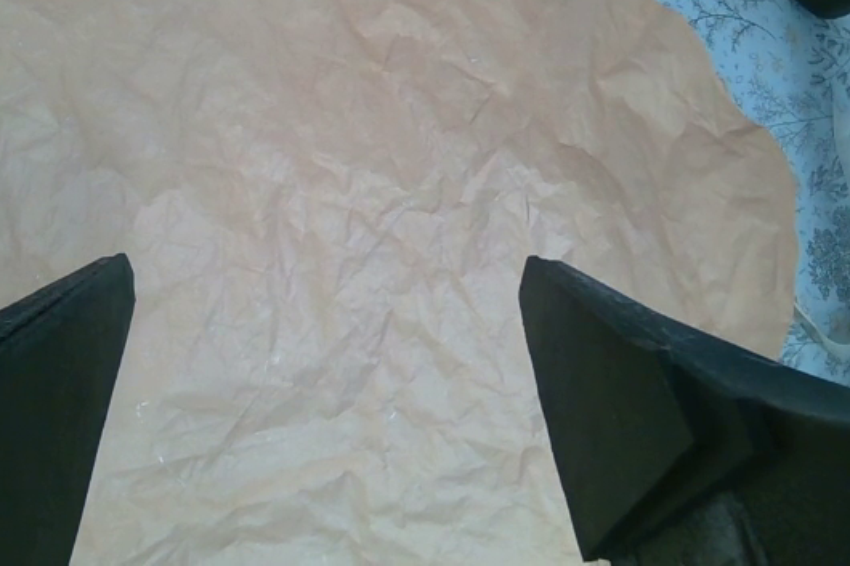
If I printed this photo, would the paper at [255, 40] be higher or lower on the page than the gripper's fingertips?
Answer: higher
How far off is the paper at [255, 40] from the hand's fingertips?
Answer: 237 millimetres
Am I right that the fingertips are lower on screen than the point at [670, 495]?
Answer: no
